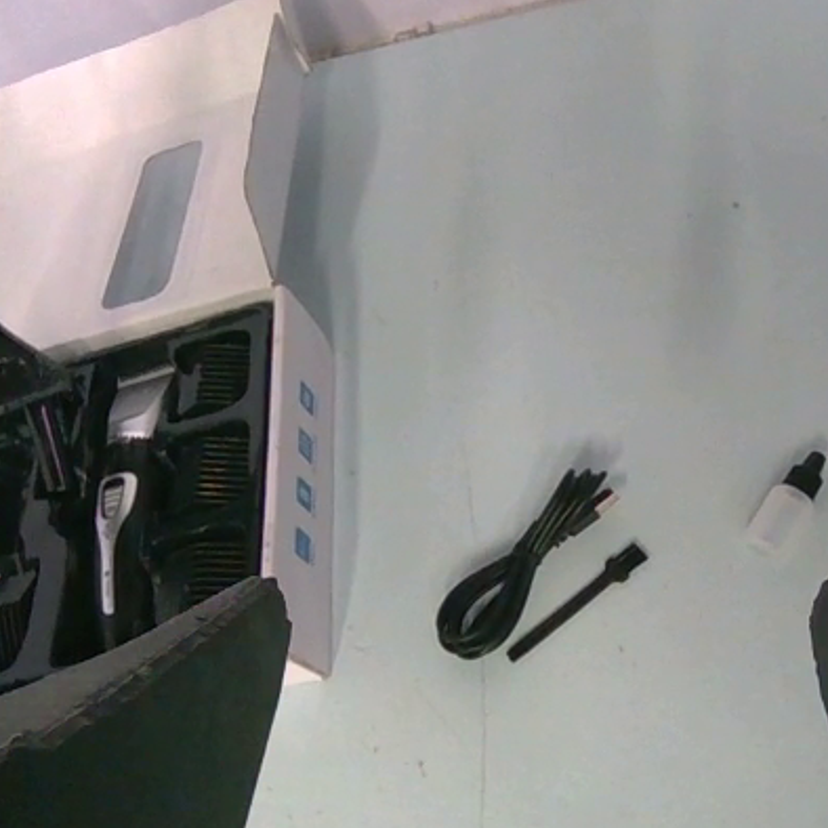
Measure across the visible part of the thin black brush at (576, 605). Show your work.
Real span ≈ 7.9 cm
Opposite edges: (514, 661), (640, 549)
Span in the image = √((640 − 514)² + (661 − 549)²) = 169 px
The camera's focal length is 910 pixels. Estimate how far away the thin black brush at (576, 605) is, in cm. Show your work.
Distance from the camera = focal length × real span / span in the image = 910 × 7.9 / 169 = 42.5 cm
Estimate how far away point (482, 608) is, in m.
0.43
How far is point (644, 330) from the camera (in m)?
0.48
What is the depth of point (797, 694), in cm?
38.2
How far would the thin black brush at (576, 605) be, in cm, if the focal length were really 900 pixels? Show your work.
Distance from the camera = focal length × real span / span in the image = 900 × 7.9 / 169 = 42.1 cm
